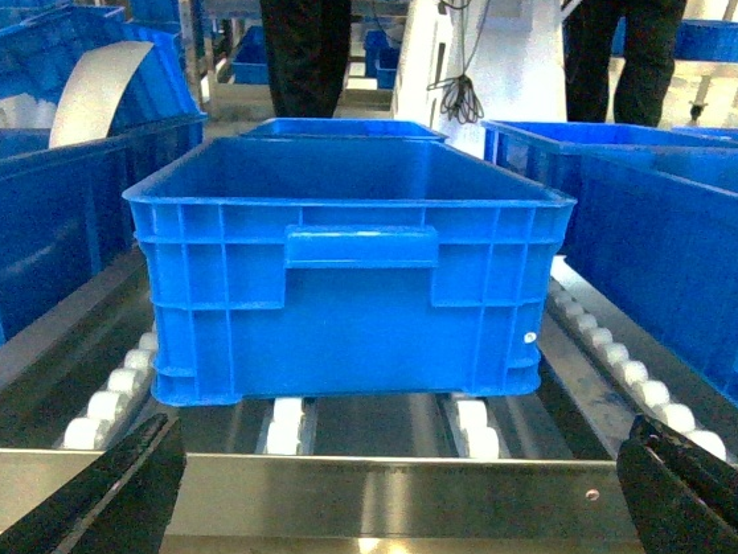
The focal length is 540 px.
By my estimate, the spot at pixel <213, 284> is 37.3 cm from the camera.
The spot at pixel <135, 491> sits 8.3 cm from the camera.
The spot at pixel <622, 280> lies at roughly 63.8 cm from the camera.
The estimated depth of the spot at pixel <173, 467> from the camera is 9.9 cm.
The distance between the camera and the spot at pixel <331, 314> comes out to 39.4 cm.
From the viewpoint of this photo, the spot at pixel <320, 496> is 33.7 cm away.
